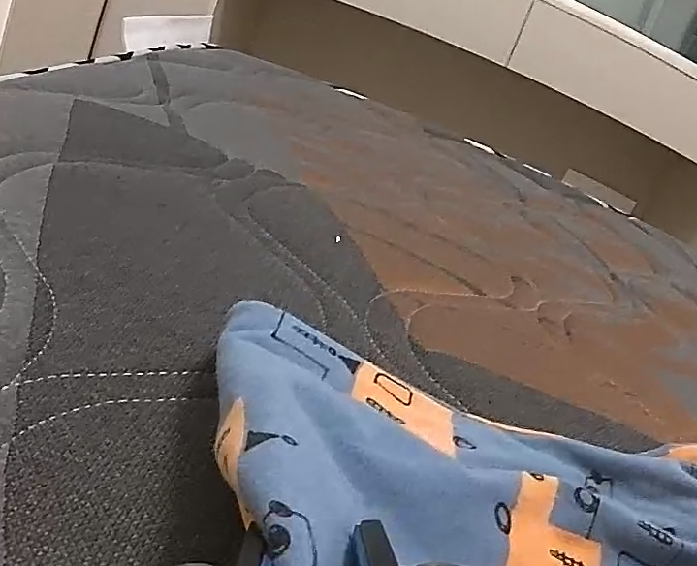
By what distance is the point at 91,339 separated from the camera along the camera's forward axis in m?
0.277

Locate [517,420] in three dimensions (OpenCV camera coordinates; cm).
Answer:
(8.6, 6.8, 35.7)

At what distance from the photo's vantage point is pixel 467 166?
0.971 m

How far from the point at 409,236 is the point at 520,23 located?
1188 mm

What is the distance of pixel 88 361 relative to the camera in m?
0.264

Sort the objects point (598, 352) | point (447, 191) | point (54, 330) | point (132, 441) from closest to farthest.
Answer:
point (132, 441) < point (54, 330) < point (598, 352) < point (447, 191)

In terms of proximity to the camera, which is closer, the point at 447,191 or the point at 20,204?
the point at 20,204

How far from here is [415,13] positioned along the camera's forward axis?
1.569 metres

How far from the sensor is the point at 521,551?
20.4 cm

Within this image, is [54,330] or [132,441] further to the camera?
[54,330]

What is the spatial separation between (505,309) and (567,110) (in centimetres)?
164.1

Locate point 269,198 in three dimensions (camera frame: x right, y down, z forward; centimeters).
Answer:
(-5.6, -6.1, 51.9)

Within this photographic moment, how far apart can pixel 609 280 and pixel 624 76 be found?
103.0 centimetres

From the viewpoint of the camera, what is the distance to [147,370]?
0.896 ft

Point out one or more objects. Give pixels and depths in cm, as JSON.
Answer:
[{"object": "pants", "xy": [405, 472], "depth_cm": 20.4}]

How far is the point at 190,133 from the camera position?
596 mm

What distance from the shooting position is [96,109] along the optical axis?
57.2 cm

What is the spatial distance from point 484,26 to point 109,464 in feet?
5.048
